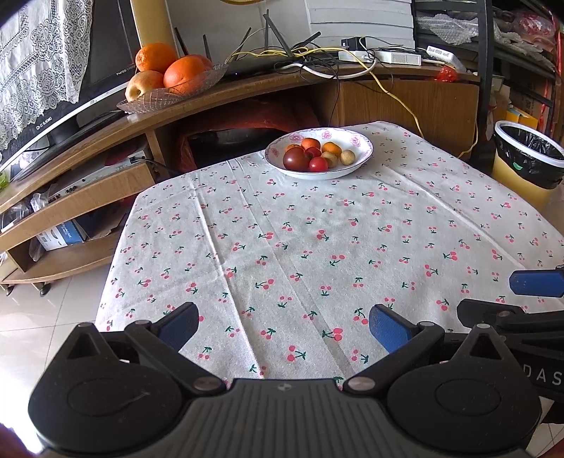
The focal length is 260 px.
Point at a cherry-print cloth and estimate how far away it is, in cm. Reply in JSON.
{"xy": [317, 246], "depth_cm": 29.3}
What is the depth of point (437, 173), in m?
0.363
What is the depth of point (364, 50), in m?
0.518
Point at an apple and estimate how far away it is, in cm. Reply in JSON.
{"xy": [143, 84], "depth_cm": 36.7}
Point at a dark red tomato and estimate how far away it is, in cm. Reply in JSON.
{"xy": [295, 158], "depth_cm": 38.3}
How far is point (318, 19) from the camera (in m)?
0.594
